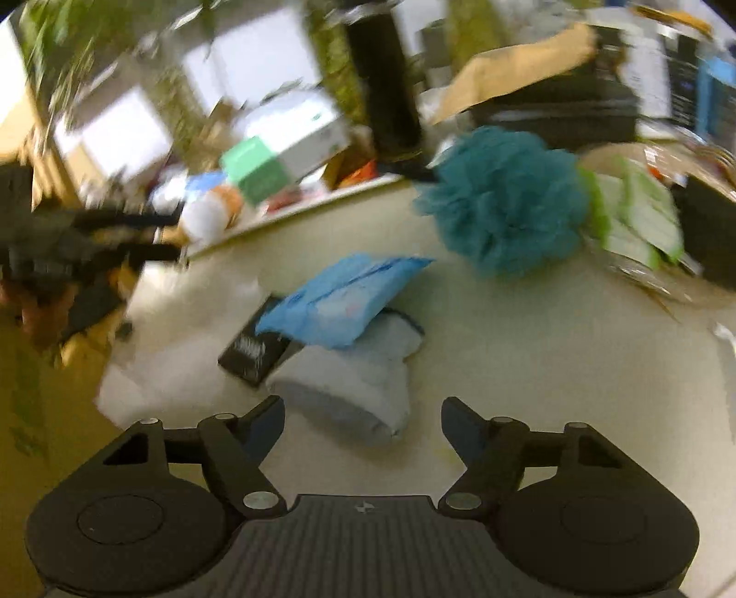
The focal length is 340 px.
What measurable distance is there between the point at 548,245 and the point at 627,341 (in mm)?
85

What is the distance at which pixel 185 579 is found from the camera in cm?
3.3

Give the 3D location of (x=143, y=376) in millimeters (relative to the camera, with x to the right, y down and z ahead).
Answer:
(-220, 58, 289)

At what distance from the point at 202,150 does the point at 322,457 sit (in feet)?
1.61

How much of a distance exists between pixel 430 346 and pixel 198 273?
0.925 ft

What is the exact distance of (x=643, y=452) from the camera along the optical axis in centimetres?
13.7

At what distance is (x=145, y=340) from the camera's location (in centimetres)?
32.2

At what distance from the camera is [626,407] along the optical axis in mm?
157

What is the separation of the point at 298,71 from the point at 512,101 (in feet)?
2.55

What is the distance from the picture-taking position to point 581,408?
168 millimetres

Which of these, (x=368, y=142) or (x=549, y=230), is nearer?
(x=549, y=230)

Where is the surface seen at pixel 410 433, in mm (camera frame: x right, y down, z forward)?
(26, 67, 192)

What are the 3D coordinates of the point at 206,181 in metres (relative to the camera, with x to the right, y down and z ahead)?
(-0.223, -0.194, 0.423)

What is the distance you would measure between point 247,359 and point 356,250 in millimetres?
139

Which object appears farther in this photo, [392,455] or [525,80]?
[525,80]

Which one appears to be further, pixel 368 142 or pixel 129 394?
pixel 368 142

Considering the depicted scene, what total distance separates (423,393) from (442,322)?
0.05m

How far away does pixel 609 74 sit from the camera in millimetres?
325

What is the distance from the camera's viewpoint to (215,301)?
0.32 metres

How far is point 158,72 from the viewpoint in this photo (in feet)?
1.11

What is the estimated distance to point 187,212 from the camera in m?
0.34

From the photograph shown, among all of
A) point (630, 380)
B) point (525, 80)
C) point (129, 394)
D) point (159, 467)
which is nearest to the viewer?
point (159, 467)

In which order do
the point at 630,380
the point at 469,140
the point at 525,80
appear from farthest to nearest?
the point at 525,80 → the point at 469,140 → the point at 630,380
